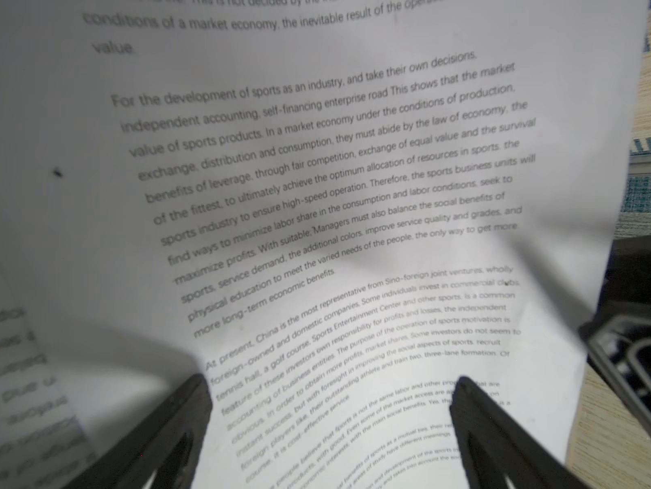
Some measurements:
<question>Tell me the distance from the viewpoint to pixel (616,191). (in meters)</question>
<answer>0.112 m.</answer>
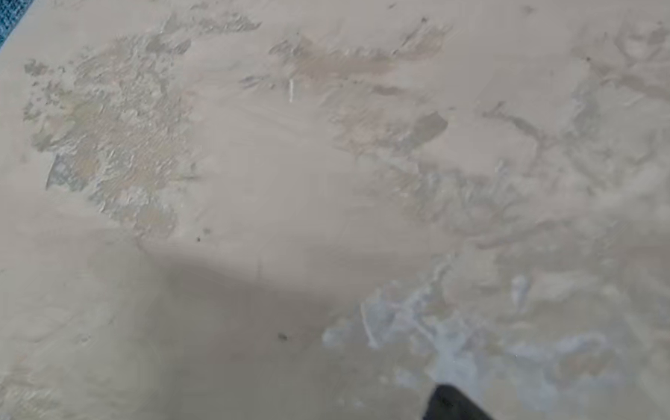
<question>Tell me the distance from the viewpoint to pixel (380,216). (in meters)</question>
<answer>0.194 m.</answer>
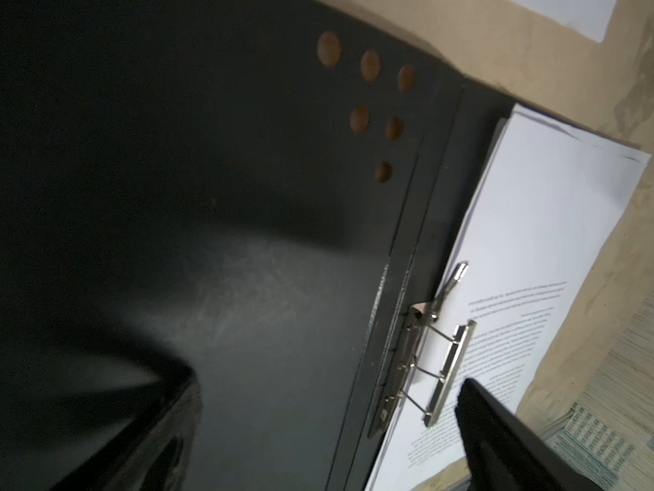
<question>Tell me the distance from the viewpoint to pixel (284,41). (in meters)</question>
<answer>0.076 m.</answer>
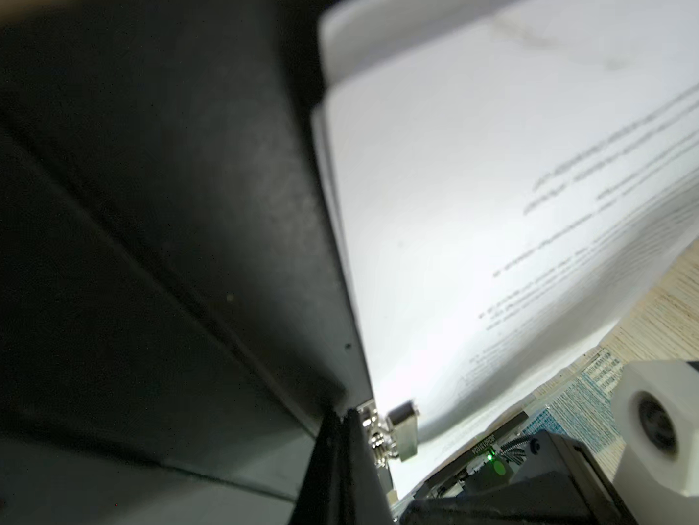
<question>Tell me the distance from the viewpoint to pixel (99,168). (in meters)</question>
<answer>0.037 m.</answer>
